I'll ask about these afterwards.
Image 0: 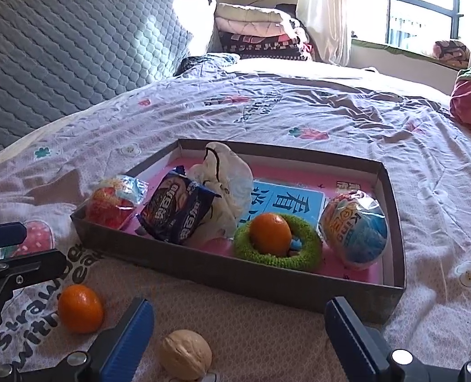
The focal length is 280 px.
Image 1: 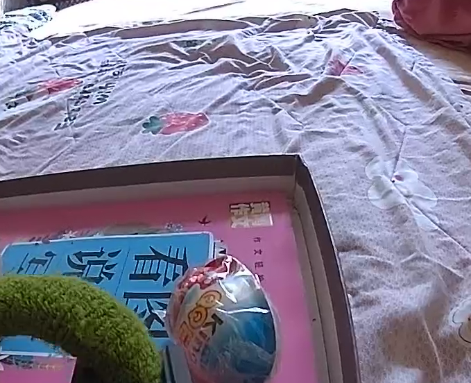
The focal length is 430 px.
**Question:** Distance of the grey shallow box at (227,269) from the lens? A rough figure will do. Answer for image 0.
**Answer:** 192 mm.

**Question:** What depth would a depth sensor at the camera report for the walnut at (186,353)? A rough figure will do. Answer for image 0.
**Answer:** 143 mm.

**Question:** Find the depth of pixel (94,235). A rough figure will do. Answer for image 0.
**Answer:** 239 mm.

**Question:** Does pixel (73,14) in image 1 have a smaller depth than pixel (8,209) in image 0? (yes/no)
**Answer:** No.

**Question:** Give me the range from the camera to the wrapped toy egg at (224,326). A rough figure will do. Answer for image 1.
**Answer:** 167 mm.

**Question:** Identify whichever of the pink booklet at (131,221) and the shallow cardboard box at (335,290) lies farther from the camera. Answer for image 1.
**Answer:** The pink booklet.

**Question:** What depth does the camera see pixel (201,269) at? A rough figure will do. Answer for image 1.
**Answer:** 196 mm.

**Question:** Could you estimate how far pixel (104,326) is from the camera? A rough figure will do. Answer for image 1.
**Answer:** 99 mm.

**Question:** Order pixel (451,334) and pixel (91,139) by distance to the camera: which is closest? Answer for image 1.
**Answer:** Pixel (451,334).

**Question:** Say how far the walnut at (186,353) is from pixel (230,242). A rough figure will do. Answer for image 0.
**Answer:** 117 mm.

